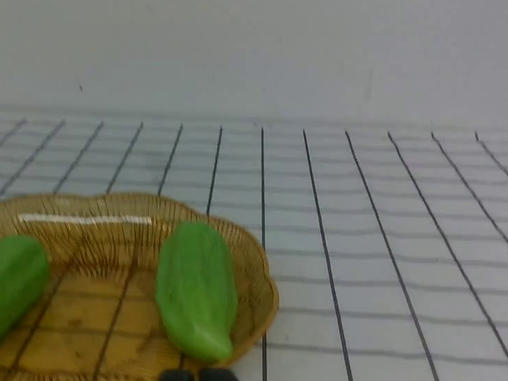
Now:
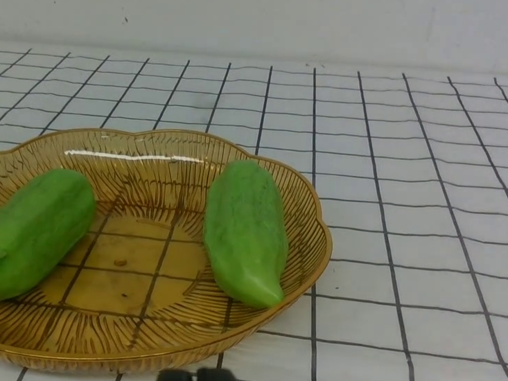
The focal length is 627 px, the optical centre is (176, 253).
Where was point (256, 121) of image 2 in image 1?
[208, 180]
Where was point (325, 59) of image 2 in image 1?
[272, 120]
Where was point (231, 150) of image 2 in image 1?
[182, 211]
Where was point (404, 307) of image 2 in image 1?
[351, 353]
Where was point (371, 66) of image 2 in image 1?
[316, 124]
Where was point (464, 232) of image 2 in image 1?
[406, 278]
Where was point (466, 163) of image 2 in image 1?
[407, 213]
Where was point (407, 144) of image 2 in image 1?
[350, 197]
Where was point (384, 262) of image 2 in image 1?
[331, 311]
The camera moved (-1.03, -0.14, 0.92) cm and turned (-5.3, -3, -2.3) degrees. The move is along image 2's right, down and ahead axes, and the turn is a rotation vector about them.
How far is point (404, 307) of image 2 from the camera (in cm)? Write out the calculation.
In image 1: (351, 353)
Lens distortion: small
With the camera's turn undone = (351, 353) rotated by (5.3, 3, 2.3) degrees = (382, 303)
Parallax in x = 382 − 404 = -22 px
Pixels from centre = 382 − 176 = 206 px
Depth = (focal length × move right − pixels from centre × move ahead) / parallax = (627 × (-1.03) − 206 × 0.92) / (-22) = (-645.81 − 189.52) / (-22) = -835.33 / (-22) = 38.0 cm
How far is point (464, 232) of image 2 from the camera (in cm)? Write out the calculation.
In image 1: (406, 278)
Lens distortion: small
With the camera's turn undone = (406, 278) rotated by (5.3, 3, 2.3) degrees = (444, 230)
Parallax in x = 444 − 464 = -20 px
Pixels from centre = 444 − 176 = 268 px
Depth = (focal length × move right − pixels from centre × move ahead) / parallax = (627 × (-1.03) − 268 × 0.92) / (-20) = (-645.81 − 246.56) / (-20) = -892.37 / (-20) = 44.6 cm
